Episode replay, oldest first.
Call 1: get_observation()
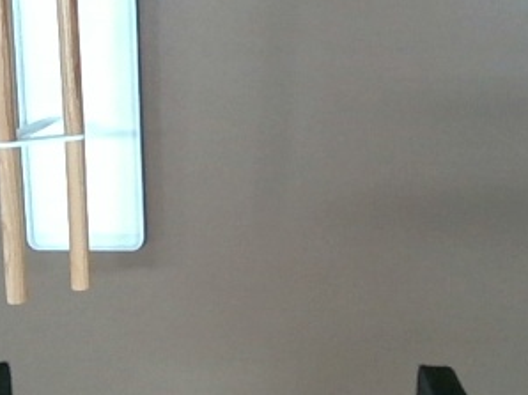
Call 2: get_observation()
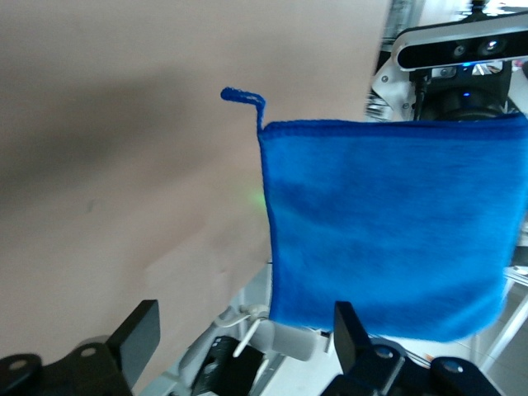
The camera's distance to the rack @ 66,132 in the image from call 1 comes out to 508 millimetres.
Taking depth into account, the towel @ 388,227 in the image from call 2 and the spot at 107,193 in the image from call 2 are 416 millimetres apart.
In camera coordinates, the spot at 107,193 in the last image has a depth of 474 millimetres.
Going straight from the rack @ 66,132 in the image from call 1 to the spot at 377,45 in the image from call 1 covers 266 millimetres.
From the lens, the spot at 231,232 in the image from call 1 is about 615 millimetres away.
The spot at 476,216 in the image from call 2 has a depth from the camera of 194 millimetres.
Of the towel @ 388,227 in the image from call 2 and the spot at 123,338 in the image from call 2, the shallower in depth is the spot at 123,338 in the image from call 2.
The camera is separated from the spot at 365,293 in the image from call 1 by 626 millimetres.
